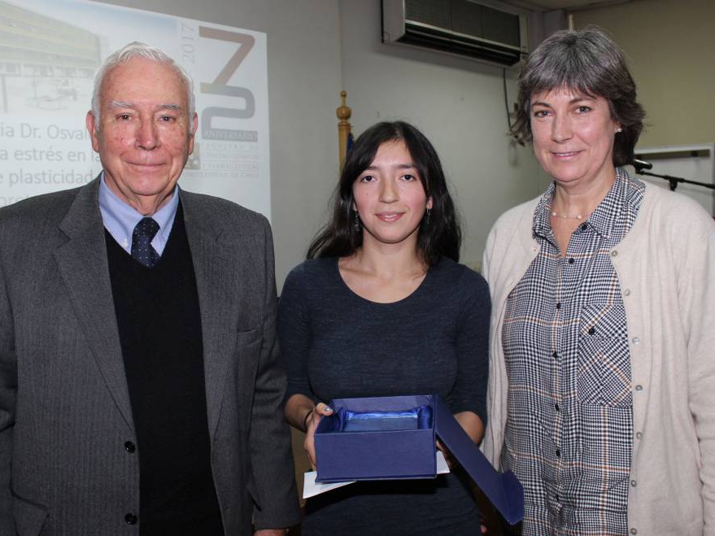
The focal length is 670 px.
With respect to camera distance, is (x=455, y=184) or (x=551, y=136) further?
(x=455, y=184)

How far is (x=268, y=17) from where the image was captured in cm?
395

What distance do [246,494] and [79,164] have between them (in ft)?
7.56

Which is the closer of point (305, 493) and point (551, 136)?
point (305, 493)

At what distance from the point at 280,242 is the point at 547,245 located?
2.70 metres

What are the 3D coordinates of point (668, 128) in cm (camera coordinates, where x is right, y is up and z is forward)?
(263, 118, 576)

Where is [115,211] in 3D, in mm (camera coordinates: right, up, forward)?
(-456, 106, 1256)

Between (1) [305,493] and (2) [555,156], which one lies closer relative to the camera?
(1) [305,493]

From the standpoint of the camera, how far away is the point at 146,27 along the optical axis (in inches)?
133

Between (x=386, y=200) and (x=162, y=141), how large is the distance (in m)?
0.53

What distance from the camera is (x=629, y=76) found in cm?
145

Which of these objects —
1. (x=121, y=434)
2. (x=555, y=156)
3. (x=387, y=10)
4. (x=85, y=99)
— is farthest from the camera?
(x=387, y=10)

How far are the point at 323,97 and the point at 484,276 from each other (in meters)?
2.87

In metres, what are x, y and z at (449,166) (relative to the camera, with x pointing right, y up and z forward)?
(0.77, 0.86, 5.66)

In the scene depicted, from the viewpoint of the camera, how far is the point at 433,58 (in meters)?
5.47

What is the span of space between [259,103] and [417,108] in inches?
70.5

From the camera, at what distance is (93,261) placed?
118 cm

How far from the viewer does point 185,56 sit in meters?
3.54

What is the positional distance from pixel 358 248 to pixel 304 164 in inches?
102

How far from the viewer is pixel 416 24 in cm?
494

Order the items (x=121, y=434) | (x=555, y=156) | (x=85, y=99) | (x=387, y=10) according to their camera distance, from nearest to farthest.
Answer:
(x=121, y=434)
(x=555, y=156)
(x=85, y=99)
(x=387, y=10)

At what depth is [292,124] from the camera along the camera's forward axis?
13.5 feet

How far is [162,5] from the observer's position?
11.3ft
